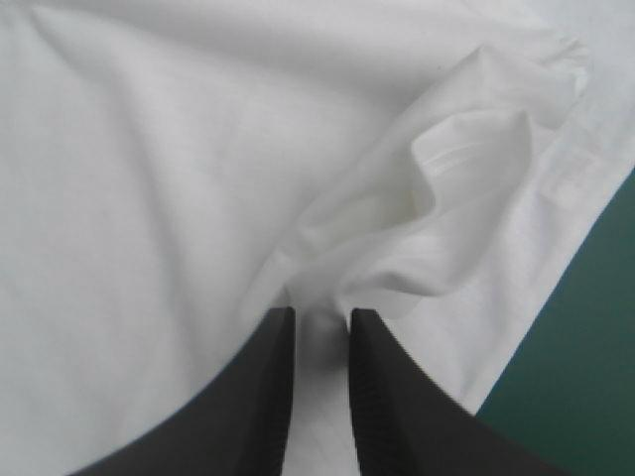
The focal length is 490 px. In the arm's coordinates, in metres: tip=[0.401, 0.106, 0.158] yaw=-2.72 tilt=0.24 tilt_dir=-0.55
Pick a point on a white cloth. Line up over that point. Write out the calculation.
White cloth: pixel (214, 161)
Where the gripper would land: (345, 265)
Error right in the image: about -0.053 m
Error up in the image: about 0.040 m
Image right, in the arm's axes = (cos(yaw), sin(yaw)) = (cos(-2.72), sin(-2.72)) = (-0.912, -0.409)
Image up, in the arm's axes = (-sin(yaw), cos(yaw)) = (0.409, -0.912)
Move = error right * image right + error up * image up = -0.053 * (-0.912, -0.409) + 0.040 * (0.409, -0.912) = (0.065, -0.015) m
Goal = tip + move = (0.401, 0.106) + (0.065, -0.015) = (0.466, 0.091) m
Distance to move = sqrt(0.065^2 + (-0.015)^2) = 0.067 m
Lined up before moving (within 0.02 m)? 0.067 >= 0.02, so no
